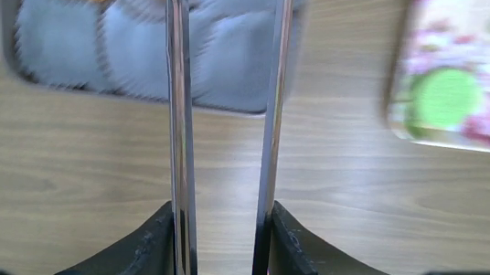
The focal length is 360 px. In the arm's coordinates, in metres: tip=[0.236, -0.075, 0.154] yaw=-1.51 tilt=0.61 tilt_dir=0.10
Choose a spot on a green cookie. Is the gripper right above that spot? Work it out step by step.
Green cookie: at (449, 94)
Going straight down, the gripper lands at: (229, 138)
Error right in the image ≈ 0.165 m
Error up in the image ≈ 0.036 m
Image right, in the arm's axes = (cos(yaw), sin(yaw)) = (cos(-1.51), sin(-1.51)) = (0.061, -0.998)
Image up, in the arm's axes = (-sin(yaw), cos(yaw)) = (0.998, 0.061)
Move = error right × image right + error up × image up = 0.165 × (0.061, -0.998) + 0.036 × (0.998, 0.061) = (0.046, -0.162) m
New position = tip + move = (0.236, -0.075) + (0.046, -0.162) = (0.282, -0.237) m
Distance to move = √(0.046² + (-0.162)²) = 0.168 m
Lined up (within 0.02 m)? 0.168 ≥ 0.02, so no
